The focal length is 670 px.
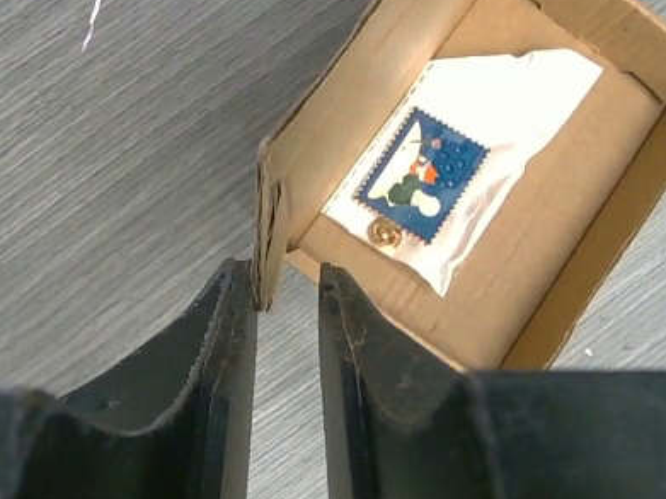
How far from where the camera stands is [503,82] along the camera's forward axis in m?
0.225

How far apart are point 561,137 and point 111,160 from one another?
0.155m

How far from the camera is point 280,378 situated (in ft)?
0.793

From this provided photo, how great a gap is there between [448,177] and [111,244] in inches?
4.63

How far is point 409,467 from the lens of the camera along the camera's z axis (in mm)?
47

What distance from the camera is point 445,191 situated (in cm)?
22.4

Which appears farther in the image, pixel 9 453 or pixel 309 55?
pixel 309 55

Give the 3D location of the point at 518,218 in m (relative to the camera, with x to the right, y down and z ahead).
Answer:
(0.063, -0.011, 0.230)

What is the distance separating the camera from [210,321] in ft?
0.344

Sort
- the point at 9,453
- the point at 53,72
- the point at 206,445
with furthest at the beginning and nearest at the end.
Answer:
the point at 53,72 → the point at 206,445 → the point at 9,453

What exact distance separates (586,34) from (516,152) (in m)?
0.048

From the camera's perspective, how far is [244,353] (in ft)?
0.333

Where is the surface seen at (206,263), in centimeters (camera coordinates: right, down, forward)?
(-4.4, 0.5, 23.4)

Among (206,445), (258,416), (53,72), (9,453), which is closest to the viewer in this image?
(9,453)

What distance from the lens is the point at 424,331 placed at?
228 mm

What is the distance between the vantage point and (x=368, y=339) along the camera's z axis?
98mm

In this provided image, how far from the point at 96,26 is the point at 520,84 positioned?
146mm

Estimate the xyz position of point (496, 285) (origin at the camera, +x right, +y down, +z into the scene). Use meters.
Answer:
(0.055, 0.012, 0.231)

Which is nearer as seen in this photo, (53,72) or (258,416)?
(53,72)

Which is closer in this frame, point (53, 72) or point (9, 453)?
point (9, 453)

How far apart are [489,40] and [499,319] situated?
0.096 metres

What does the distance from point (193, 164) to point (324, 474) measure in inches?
4.75

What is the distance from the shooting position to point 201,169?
0.230 meters
